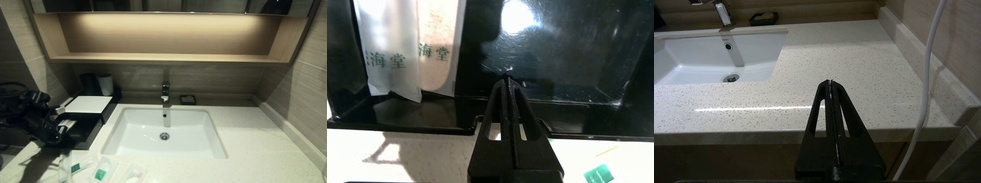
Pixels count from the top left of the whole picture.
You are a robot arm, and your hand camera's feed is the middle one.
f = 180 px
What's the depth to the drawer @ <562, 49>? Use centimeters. Approximately 13.2 centimeters
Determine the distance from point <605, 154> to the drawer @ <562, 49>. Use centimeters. Approximately 12.0 centimeters
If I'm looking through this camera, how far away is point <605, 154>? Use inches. Approximately 6.8 inches
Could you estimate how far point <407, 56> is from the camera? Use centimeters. Approximately 11.8 centimeters
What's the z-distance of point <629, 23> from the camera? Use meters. Approximately 0.126 meters
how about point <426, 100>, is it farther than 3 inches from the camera Yes
